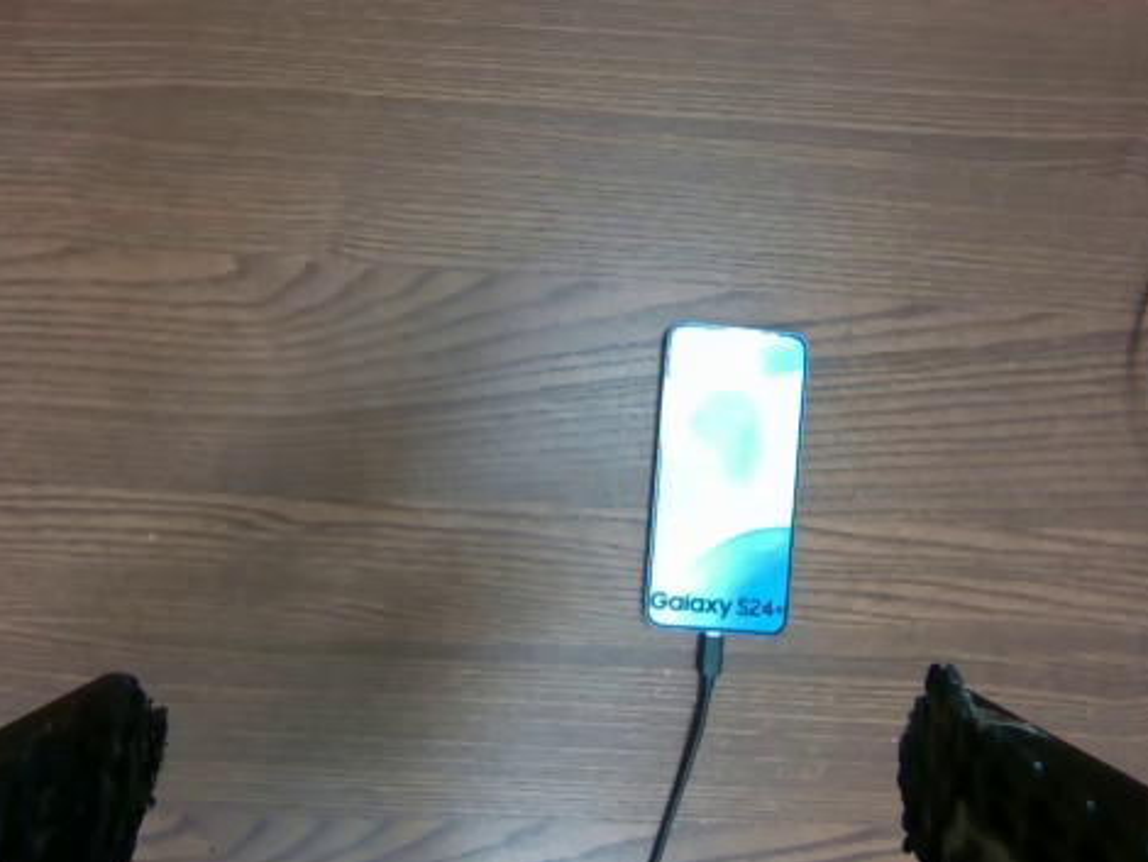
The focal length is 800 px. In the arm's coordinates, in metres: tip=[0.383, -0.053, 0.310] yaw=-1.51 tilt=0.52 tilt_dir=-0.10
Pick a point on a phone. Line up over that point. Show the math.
Phone: pixel (731, 387)
Going straight down, the gripper lands at: (482, 537)
Offset right in the image: about 0.128 m
Offset up in the image: about 0.079 m
Image right, in the arm's axes = (cos(yaw), sin(yaw)) = (cos(-1.51), sin(-1.51)) = (0.061, -0.998)
Image up, in the arm's axes = (-sin(yaw), cos(yaw)) = (0.998, 0.061)
Move = offset right * image right + offset up * image up = 0.128 * (0.061, -0.998) + 0.079 * (0.998, 0.061) = (0.087, -0.123) m
New position = tip + move = (0.383, -0.053) + (0.087, -0.123) = (0.470, -0.176) m
Length of the move = sqrt(0.087^2 + (-0.123)^2) = 0.151 m
Already lined up (within 0.02 m)? 0.151 >= 0.02, so no
